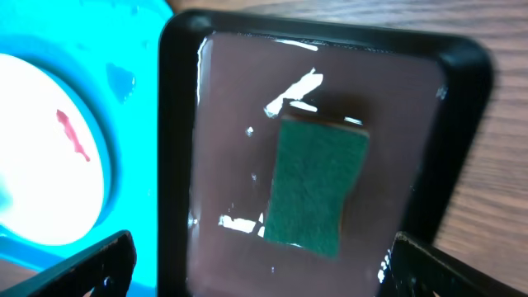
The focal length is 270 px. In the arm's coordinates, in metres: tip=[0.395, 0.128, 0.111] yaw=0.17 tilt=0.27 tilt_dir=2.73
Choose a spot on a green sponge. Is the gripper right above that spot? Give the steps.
Green sponge: at (322, 152)
Where the gripper would land: (293, 162)
Gap right in the picture ≈ 0.019 m
Gap up in the picture ≈ 0.008 m
Picture right, in the arm's axes = (cos(yaw), sin(yaw)) = (cos(0.17), sin(0.17)) = (0.986, 0.169)
Picture up, in the arm's axes = (-sin(yaw), cos(yaw)) = (-0.169, 0.986)
Move = gap right * picture right + gap up * picture up = 0.019 * (0.986, 0.169) + 0.008 * (-0.169, 0.986) = (0.017, 0.011) m
New position = tip + move = (0.395, 0.128) + (0.017, 0.011) = (0.412, 0.139) m
Distance to move = sqrt(0.017^2 + 0.011^2) = 0.02025 m
Lined up (within 0.02 m)? 0.02025 >= 0.02, so no
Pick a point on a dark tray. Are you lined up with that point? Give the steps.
Dark tray: at (459, 56)
Where the gripper would land: (293, 162)
Gap right in the picture ≈ 0.091 m
Gap up in the picture ≈ 0.068 m
Picture right, in the arm's axes = (cos(yaw), sin(yaw)) = (cos(0.17), sin(0.17)) = (0.986, 0.169)
Picture up, in the arm's axes = (-sin(yaw), cos(yaw)) = (-0.169, 0.986)
Move = gap right * picture right + gap up * picture up = 0.091 * (0.986, 0.169) + 0.068 * (-0.169, 0.986) = (0.078, 0.082) m
New position = tip + move = (0.395, 0.128) + (0.078, 0.082) = (0.473, 0.210) m
Distance to move = sqrt(0.078^2 + 0.082^2) = 0.113 m
Lined up (within 0.02 m)? 0.113 >= 0.02, so no
